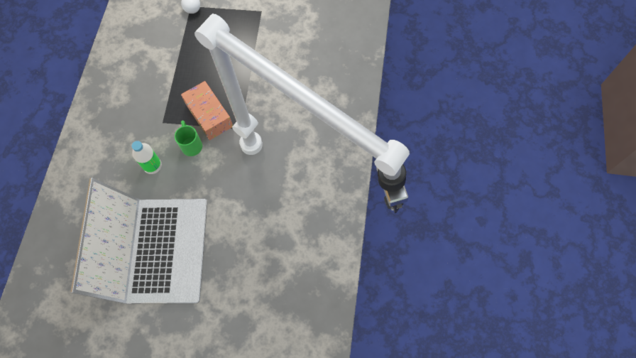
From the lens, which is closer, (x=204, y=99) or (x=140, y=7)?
(x=204, y=99)

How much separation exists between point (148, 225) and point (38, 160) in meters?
1.16

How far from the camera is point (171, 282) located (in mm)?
1552

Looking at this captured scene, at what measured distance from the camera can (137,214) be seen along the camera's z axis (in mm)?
1633

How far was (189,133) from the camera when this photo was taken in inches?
67.33

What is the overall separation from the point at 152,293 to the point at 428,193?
50.81 inches

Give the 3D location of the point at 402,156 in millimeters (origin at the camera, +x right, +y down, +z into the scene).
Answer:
(182, -48, 1137)

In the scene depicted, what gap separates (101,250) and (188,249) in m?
0.24

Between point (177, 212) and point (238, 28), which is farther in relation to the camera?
point (238, 28)

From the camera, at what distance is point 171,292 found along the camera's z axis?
154.1 cm

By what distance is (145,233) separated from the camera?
160.9 cm

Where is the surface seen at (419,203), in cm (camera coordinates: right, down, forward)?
(44.5, 10.8, 233.0)

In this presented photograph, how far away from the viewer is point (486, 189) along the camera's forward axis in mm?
2348

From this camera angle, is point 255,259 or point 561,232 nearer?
point 255,259

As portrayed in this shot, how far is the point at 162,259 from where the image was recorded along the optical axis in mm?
1577

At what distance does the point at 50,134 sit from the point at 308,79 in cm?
141.5

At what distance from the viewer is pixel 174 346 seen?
4.903ft
